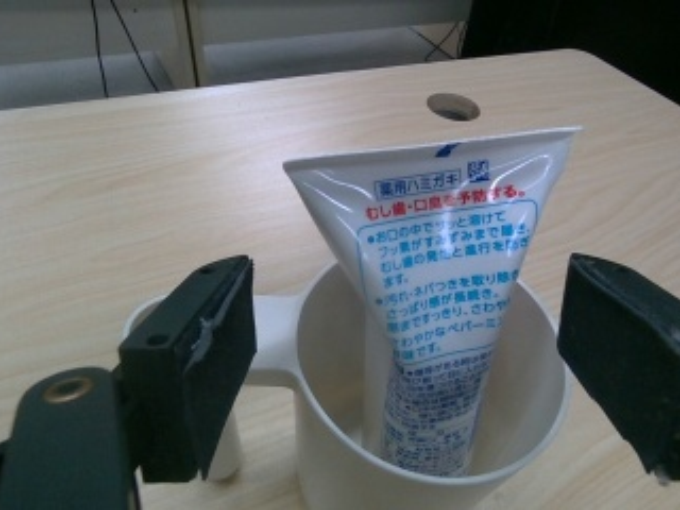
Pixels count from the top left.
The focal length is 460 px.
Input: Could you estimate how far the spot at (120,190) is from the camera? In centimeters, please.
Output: 29.9 centimeters
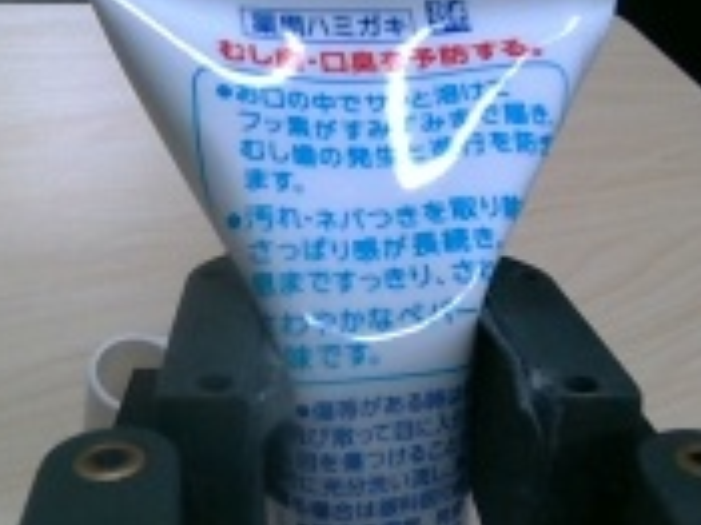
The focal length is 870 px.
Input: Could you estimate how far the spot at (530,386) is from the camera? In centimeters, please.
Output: 8.1 centimeters
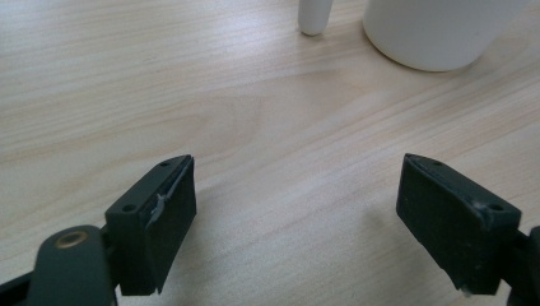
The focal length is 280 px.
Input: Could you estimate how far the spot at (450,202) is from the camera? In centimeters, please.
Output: 7.0 centimeters
